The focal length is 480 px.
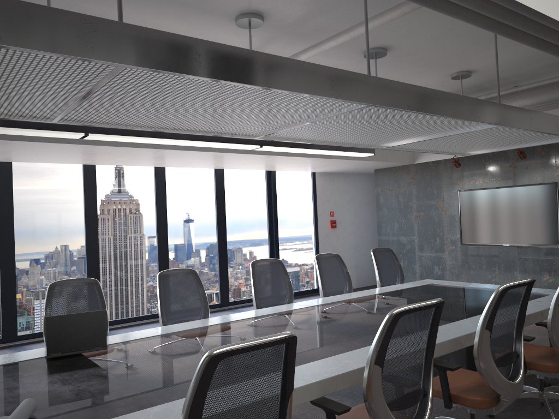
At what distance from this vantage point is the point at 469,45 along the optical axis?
17.0ft

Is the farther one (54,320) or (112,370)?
(54,320)

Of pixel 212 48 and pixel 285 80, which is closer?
pixel 212 48

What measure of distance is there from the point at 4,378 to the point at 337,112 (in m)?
2.63

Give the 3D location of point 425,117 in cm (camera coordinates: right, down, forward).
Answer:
(112, -71, 370)

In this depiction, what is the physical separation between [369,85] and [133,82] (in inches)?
58.6

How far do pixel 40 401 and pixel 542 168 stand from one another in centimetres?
733

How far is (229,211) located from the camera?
896cm

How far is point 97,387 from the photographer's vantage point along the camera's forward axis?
251cm

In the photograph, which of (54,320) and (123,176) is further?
(123,176)

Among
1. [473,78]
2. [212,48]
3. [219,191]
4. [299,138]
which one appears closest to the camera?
[212,48]

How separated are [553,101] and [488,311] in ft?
12.6

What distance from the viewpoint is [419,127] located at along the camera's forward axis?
13.6ft

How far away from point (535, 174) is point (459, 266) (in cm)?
201

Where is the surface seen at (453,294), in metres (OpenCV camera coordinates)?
(1.77, 0.86, 4.90)

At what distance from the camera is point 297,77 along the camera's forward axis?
2764mm

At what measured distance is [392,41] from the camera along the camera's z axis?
194 inches

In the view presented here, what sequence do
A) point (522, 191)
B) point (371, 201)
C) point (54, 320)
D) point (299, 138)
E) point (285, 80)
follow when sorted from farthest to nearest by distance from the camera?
point (371, 201), point (522, 191), point (299, 138), point (54, 320), point (285, 80)

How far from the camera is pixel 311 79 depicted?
2.83 metres

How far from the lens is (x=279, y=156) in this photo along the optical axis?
24.1 ft

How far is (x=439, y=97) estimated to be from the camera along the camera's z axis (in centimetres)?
359

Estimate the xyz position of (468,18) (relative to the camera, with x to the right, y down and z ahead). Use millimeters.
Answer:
(1200, -1213, 3079)

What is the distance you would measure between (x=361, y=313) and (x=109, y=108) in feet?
8.43
